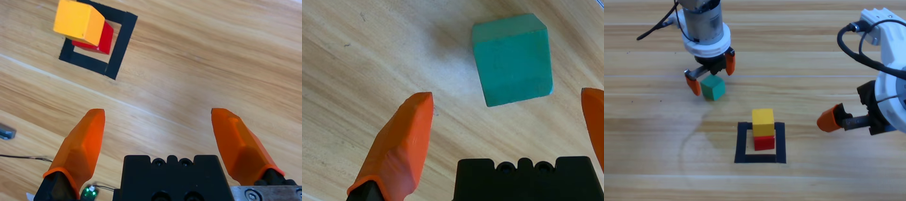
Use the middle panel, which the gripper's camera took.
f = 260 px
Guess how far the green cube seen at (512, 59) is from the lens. About 13.8 centimetres.
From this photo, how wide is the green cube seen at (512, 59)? About 4.0 centimetres.
